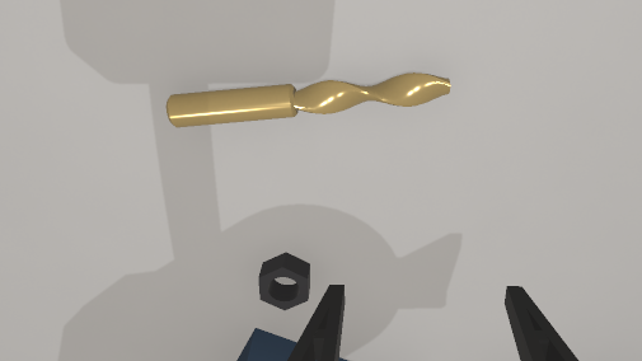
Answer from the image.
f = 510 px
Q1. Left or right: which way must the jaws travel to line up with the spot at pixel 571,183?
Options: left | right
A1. right

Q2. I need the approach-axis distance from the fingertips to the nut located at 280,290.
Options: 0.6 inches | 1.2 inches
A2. 1.2 inches

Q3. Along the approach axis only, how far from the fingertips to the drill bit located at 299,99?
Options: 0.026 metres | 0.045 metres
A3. 0.026 metres

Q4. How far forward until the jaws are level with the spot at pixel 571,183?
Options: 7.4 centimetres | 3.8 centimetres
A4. 3.8 centimetres

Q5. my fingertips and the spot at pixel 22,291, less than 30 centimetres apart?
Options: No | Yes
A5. Yes

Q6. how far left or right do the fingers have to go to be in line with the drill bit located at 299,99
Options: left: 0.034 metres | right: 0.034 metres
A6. left: 0.034 metres

